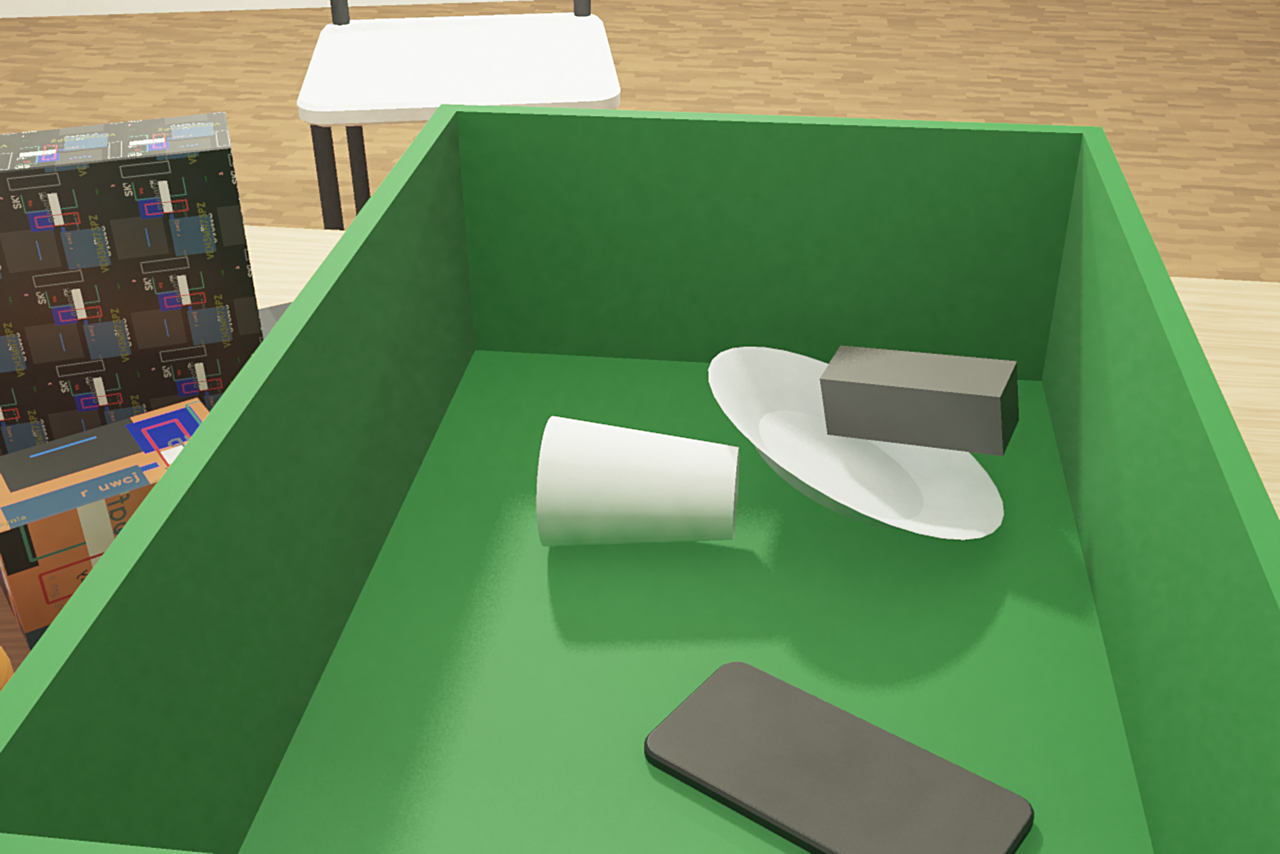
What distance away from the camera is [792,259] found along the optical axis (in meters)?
0.879

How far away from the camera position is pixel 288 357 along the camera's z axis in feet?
1.965

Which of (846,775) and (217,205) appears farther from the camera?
(217,205)

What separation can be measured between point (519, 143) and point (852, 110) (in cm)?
247.1

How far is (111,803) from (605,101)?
5.076 ft

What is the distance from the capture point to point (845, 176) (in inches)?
33.30

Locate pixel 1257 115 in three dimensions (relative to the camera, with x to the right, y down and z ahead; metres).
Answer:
(1.397, -0.705, 3.154)

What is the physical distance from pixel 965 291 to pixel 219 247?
0.449 metres

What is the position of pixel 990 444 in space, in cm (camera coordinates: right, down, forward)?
(18.9, 0.9, 75.3)

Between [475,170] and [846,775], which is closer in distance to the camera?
[846,775]

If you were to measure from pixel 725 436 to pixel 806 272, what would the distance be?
122 mm

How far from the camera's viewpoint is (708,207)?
868mm

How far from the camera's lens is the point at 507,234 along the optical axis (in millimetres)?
895

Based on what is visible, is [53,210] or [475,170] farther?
[475,170]

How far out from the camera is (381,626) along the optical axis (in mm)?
698

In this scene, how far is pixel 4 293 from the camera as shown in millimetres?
729

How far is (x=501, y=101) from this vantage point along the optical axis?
1.880 m
